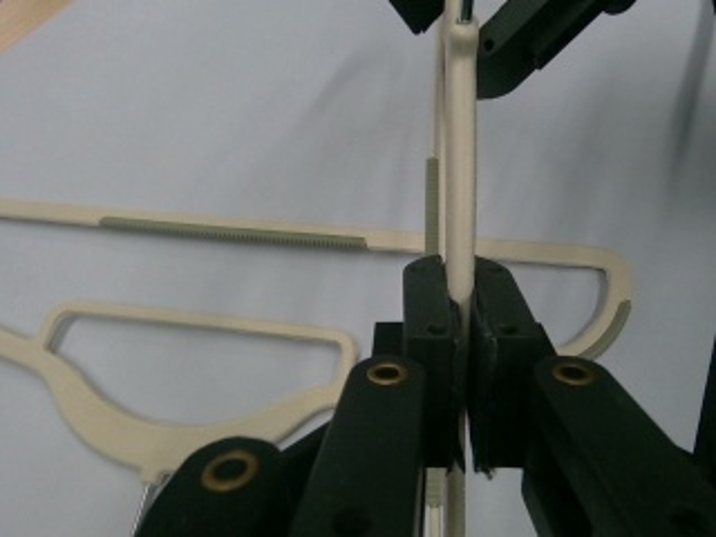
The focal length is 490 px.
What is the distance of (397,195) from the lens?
0.896 feet

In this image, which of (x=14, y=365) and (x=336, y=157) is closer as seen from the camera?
(x=14, y=365)

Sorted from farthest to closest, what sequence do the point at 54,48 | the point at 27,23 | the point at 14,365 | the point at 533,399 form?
the point at 27,23 → the point at 54,48 → the point at 14,365 → the point at 533,399

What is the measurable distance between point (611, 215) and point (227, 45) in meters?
0.285

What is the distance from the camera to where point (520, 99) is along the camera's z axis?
0.300 metres

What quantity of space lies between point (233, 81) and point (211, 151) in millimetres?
63

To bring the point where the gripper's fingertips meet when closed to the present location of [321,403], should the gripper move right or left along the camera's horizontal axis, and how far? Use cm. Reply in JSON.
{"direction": "left", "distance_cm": 3.7}

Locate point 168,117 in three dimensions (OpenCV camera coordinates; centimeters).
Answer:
(-12.1, -9.8, 32.3)

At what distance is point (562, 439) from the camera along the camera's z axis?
55 millimetres

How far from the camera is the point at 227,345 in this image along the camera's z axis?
0.238 metres

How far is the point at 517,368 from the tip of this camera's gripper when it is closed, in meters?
0.041

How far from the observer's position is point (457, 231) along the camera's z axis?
0.275 ft

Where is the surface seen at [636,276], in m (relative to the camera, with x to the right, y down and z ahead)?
(0.140, 0.004, 0.232)

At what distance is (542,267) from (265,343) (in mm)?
143

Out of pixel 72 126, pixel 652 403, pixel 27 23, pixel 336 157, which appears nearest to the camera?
pixel 652 403

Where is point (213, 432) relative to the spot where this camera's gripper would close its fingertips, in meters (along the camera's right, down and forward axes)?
(-0.083, 0.065, 0.106)

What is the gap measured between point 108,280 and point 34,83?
184mm

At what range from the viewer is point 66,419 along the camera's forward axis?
0.226 meters

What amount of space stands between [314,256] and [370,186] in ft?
0.177

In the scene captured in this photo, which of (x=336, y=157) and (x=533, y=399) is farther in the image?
(x=336, y=157)

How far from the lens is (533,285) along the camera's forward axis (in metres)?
0.237

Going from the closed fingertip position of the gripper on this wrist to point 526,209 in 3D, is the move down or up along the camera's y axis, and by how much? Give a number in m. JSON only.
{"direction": "up", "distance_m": 0.039}

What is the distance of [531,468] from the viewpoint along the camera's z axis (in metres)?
0.069

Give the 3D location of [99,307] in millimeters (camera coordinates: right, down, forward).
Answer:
(-128, 19, 252)

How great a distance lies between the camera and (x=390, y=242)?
25.2cm

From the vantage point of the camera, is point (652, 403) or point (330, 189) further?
point (330, 189)

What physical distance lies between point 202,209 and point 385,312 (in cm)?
12.4
